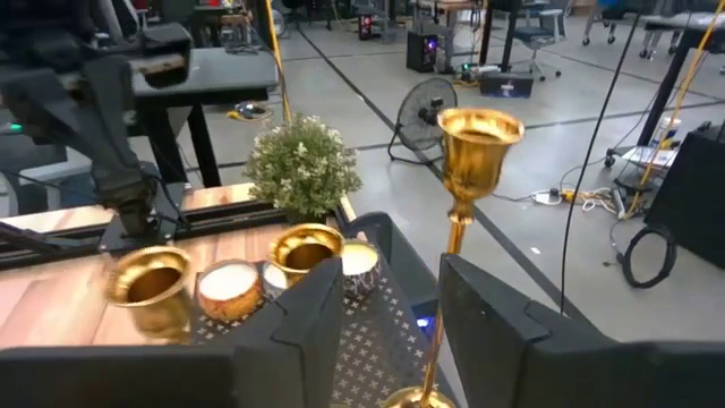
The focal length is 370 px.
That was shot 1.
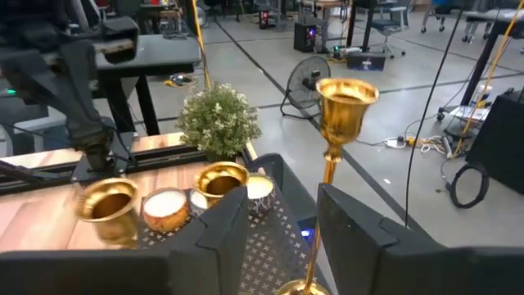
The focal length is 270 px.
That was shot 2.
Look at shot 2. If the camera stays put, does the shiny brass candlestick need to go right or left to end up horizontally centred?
right
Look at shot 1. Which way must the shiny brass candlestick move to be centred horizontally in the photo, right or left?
right
